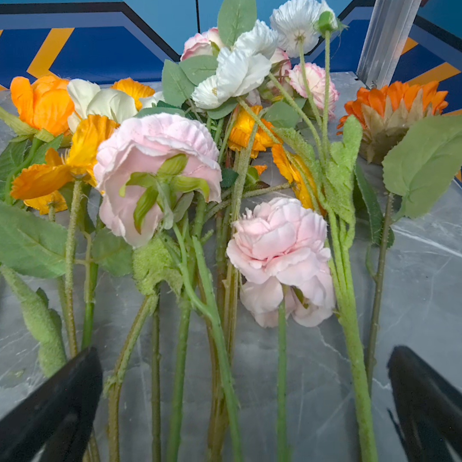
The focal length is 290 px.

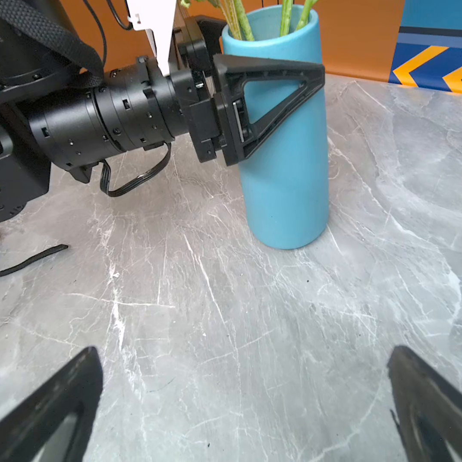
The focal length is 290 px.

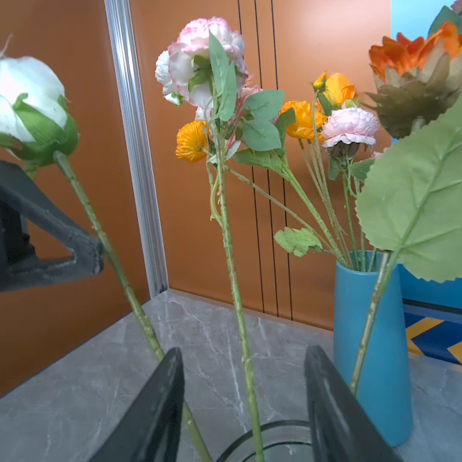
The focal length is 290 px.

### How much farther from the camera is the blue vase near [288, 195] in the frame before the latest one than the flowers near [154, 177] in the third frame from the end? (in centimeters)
12.0 centimeters

